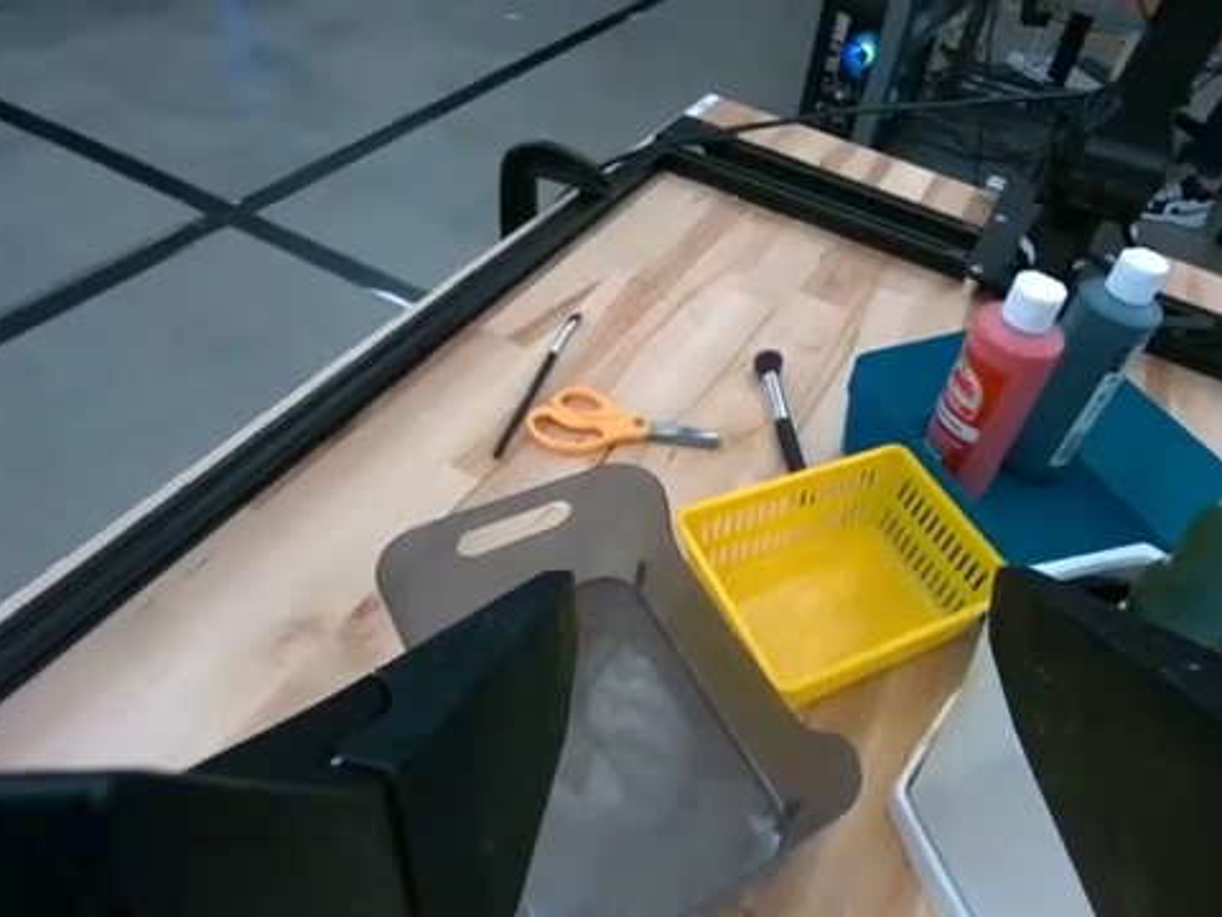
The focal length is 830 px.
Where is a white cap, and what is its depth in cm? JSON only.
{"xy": [1139, 271], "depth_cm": 46.1}
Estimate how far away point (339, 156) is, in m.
2.39
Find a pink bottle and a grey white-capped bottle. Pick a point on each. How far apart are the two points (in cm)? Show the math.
Pink bottle: at (1014, 334), depth ≈ 43.8 cm
Grey white-capped bottle: at (1111, 317), depth ≈ 47.4 cm
Offset across the image ≈ 7.1 cm
Depth offset = 47.4 - 43.8 = 3.6 cm
Distance = √(offset across the image² + depth offset²) = √(7.1² + 3.6²) = 8.0 cm
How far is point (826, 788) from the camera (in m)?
0.34
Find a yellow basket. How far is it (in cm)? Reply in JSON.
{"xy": [846, 561], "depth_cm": 49.2}
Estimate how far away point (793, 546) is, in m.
0.49
